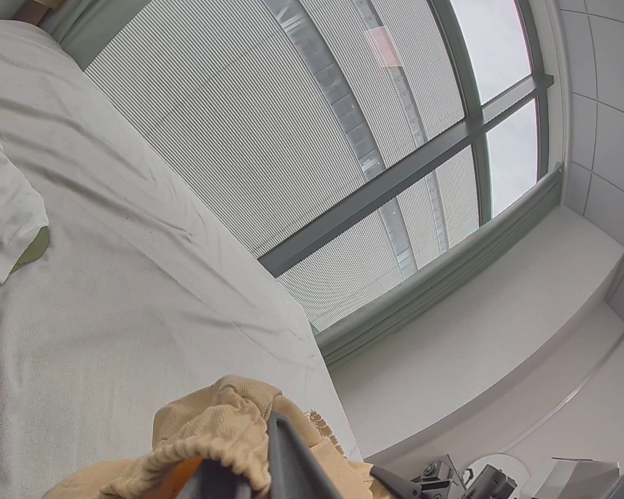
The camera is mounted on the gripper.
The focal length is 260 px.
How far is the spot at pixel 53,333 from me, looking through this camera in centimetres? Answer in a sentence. The estimated depth of the spot at pixel 53,333 from the camera is 19 cm.
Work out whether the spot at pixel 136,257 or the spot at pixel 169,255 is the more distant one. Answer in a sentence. When the spot at pixel 136,257 and the spot at pixel 169,255 are compared by camera distance, the farther is the spot at pixel 169,255.
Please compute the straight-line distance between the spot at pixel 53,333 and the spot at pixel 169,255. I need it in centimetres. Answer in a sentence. The spot at pixel 169,255 lies at a distance from the spot at pixel 53,333 of about 36 cm.
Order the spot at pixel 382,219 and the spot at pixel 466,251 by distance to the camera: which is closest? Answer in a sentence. Checking the spot at pixel 382,219 against the spot at pixel 466,251, the one with less depth is the spot at pixel 382,219.
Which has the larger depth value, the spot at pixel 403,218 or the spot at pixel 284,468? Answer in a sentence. Looking at the spot at pixel 403,218 and the spot at pixel 284,468, the one further back is the spot at pixel 403,218.
